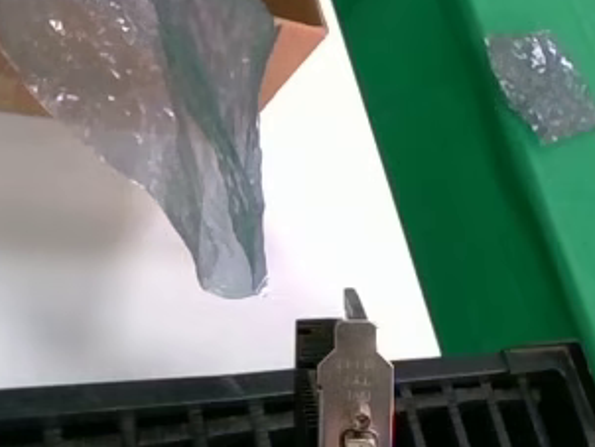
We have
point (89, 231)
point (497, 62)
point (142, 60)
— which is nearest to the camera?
point (142, 60)

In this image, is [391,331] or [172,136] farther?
[391,331]

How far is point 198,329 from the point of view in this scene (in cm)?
60.3

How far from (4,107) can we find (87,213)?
103 millimetres

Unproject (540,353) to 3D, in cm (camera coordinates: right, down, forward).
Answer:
(17.7, 9.5, 56.0)

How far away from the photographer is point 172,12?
328 mm

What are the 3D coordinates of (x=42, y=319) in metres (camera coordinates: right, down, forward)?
(-0.177, 0.067, 0.539)

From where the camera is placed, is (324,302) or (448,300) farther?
(448,300)

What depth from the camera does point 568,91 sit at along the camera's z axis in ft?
3.736

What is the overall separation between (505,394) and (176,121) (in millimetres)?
359

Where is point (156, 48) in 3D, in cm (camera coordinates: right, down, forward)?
(-5.7, -7.1, 31.2)

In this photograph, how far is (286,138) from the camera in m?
0.749

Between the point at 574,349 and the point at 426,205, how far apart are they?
0.571 metres

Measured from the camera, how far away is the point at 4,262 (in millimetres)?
542

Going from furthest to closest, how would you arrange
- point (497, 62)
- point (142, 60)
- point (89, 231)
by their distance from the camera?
point (497, 62) → point (89, 231) → point (142, 60)

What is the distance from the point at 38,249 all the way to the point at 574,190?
739mm

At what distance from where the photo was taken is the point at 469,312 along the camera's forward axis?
105.6cm

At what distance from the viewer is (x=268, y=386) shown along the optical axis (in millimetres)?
439

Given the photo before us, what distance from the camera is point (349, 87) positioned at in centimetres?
84.0

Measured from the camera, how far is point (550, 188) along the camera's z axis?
1007 mm

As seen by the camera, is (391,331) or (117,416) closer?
(117,416)

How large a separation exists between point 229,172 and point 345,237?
396 millimetres

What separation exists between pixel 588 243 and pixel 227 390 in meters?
0.708
